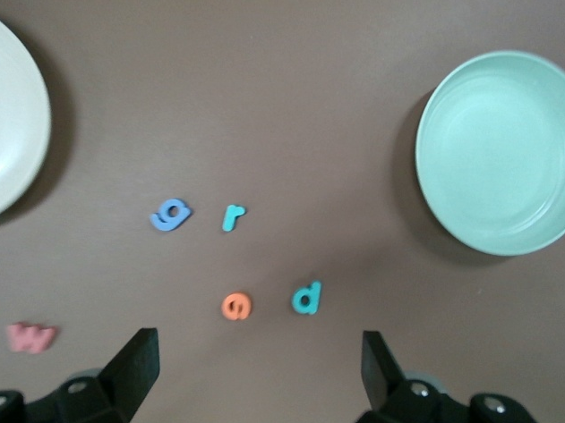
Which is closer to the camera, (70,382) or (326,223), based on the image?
(70,382)

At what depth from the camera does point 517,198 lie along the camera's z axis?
0.358m

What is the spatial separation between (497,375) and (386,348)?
1.070ft

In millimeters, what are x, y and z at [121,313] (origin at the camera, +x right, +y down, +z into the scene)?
(-153, 97, 328)

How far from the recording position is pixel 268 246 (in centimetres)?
34.0

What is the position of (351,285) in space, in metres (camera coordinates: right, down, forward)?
(0.069, 0.075, 0.348)

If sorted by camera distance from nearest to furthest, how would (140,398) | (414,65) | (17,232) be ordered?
(140,398), (17,232), (414,65)

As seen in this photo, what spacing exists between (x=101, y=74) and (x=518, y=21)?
0.427 meters

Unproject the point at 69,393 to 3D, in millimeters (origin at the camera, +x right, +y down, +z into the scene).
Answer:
(-63, 54, 102)

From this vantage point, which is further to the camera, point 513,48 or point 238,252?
point 513,48

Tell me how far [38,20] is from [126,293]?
0.266 meters

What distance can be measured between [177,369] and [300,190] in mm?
211

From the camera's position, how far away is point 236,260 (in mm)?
338

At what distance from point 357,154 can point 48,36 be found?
1.018 ft

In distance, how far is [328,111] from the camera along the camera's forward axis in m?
0.344

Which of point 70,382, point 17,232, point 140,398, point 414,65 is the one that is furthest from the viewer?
point 414,65

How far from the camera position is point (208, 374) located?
1.103 feet

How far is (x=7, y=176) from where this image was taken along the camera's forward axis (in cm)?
30.3

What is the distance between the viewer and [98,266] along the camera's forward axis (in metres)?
0.325

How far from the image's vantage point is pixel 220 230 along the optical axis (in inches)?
13.22

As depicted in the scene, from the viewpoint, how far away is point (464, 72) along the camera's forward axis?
0.334 meters

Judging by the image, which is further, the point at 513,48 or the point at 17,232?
the point at 513,48

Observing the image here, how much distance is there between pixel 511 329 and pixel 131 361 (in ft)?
1.285
